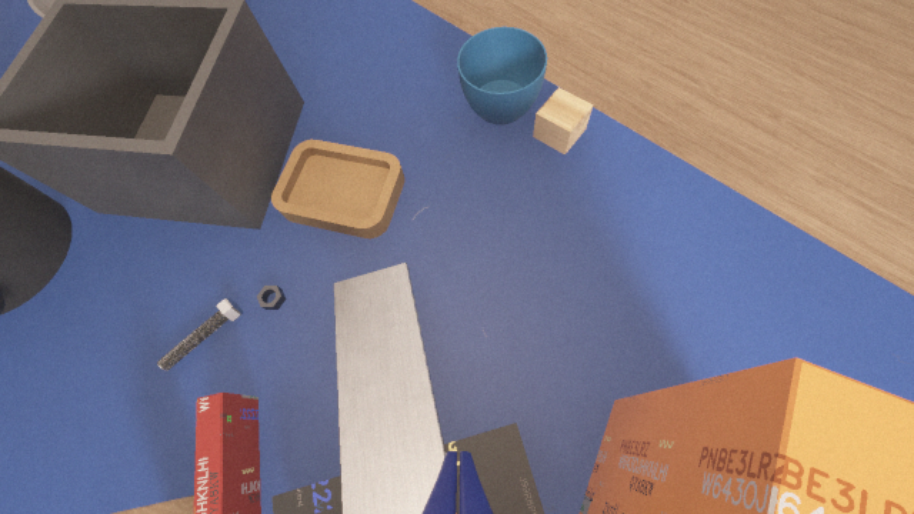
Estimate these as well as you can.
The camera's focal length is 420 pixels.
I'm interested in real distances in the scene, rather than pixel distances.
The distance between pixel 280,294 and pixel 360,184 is 83 millimetres.
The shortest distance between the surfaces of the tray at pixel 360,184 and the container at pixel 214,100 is 10 millimetres.
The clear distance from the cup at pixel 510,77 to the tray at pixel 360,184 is 58 millimetres.
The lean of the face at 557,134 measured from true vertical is 1 degree.
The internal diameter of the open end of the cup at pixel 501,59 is 52 millimetres.
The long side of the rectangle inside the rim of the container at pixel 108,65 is 104 millimetres.
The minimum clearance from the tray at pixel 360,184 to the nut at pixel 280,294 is 43 millimetres.
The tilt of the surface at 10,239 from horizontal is 87 degrees.
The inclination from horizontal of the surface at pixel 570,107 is 0 degrees.
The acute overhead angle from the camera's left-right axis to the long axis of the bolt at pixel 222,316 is 44 degrees.
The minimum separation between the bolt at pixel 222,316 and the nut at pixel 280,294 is 12 millimetres.
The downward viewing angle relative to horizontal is 67 degrees.
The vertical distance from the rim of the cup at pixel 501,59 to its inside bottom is 35 millimetres.
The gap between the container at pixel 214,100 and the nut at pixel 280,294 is 43 millimetres.
